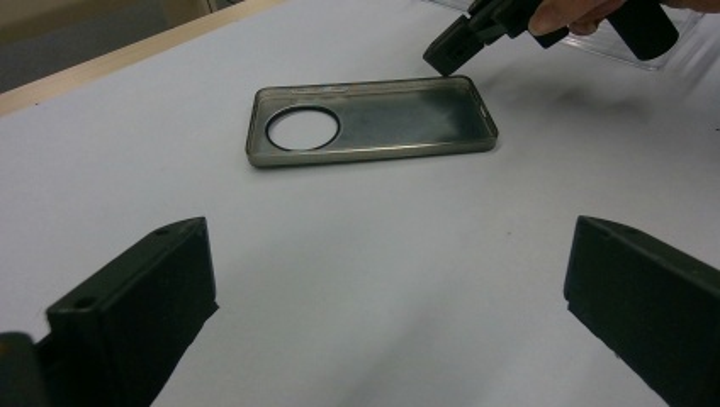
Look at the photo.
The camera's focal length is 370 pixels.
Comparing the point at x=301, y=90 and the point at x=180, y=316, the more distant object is the point at x=301, y=90.
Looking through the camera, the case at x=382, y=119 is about 10 inches away.
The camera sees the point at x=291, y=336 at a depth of 7 inches.
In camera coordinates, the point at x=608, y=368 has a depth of 6 inches.
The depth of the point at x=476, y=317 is 7 inches.
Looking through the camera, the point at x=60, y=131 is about 11 inches away.
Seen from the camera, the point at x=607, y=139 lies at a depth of 10 inches.
